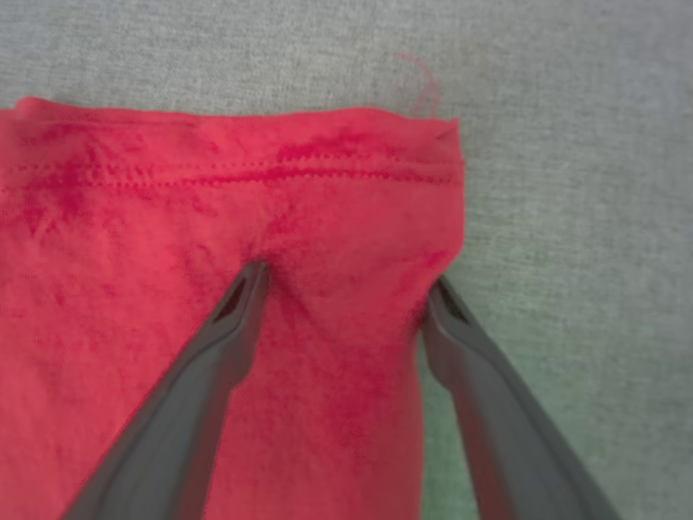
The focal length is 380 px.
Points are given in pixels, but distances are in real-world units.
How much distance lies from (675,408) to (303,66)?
6.02 inches

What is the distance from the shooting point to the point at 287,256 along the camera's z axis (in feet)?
0.378

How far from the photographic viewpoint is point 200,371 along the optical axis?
7.3 centimetres

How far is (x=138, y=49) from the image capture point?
0.123m

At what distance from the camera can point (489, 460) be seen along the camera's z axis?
0.063 m

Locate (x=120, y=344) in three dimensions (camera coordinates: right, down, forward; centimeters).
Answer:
(-7.1, 2.7, 11.5)

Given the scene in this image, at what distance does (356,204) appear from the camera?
106 mm

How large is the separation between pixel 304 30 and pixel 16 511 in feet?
0.589

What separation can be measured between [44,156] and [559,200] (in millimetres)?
168

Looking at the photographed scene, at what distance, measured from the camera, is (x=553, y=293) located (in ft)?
0.369

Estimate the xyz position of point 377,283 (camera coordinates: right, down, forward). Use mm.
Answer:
(9, 7, 110)

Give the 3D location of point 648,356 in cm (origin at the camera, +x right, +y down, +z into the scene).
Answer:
(8.6, 2.8, 10.6)

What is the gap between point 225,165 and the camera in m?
0.117

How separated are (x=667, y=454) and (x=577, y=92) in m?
0.111

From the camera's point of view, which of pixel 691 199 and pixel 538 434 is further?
pixel 691 199

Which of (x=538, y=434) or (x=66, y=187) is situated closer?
(x=538, y=434)

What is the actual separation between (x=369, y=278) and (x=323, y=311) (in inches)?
0.71

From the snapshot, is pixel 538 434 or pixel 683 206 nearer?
pixel 538 434

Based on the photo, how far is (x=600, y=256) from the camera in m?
0.113

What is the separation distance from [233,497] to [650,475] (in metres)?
0.122

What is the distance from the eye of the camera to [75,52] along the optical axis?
0.124m
